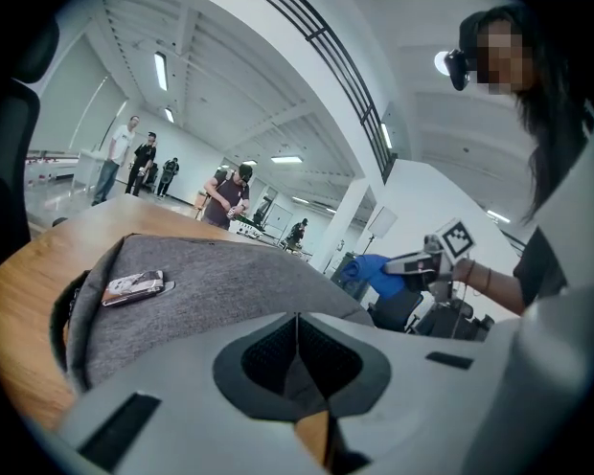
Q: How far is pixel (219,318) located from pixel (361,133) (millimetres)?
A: 2771 mm
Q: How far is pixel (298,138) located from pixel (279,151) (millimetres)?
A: 1004 mm
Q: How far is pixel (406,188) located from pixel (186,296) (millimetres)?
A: 3786 mm
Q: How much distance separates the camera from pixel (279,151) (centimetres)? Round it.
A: 340 cm
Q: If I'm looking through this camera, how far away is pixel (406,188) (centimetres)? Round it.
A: 268 cm
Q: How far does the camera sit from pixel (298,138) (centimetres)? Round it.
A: 255 cm
